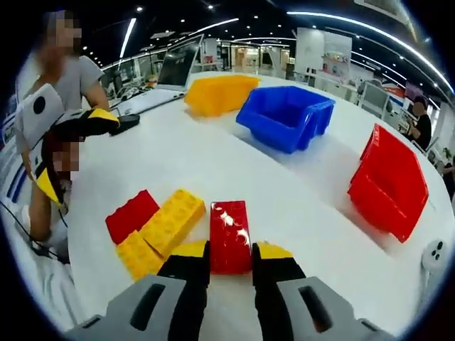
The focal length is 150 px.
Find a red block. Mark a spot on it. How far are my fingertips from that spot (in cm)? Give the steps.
Where the fingertips would meet: pixel (243, 232), depth ~ 12.8 cm
Red block: pixel (229, 231), depth ~ 11.1 cm
Forward = object depth - fingertip depth = 11.1 - 12.8 = -1.7 cm
Right of the fingertips ~ -1.2 cm
Down from the fingertips ~ -0.9 cm
Distance = sqrt(forward**2 + right**2 + down**2) = sqrt((-1.7)**2 + (-1.2)**2 + (-0.9)**2) = 2.3 cm
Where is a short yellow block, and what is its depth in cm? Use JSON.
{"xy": [138, 256], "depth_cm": 9.0}
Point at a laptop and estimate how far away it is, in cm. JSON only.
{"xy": [178, 67], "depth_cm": 47.4}
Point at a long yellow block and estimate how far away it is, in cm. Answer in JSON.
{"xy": [172, 219], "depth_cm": 11.8}
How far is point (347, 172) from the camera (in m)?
0.182
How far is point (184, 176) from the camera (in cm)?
18.6
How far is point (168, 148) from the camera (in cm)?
23.4
